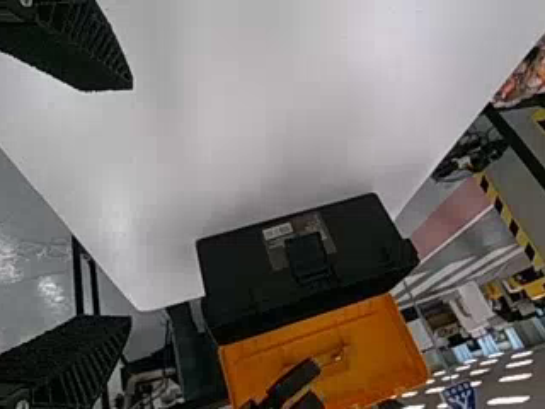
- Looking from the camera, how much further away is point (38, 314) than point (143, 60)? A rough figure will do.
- 2342 millimeters
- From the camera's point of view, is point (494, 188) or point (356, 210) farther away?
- point (494, 188)
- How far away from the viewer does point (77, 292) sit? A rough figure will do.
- 1674 millimeters
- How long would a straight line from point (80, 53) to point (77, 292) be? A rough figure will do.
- 1774 millimeters
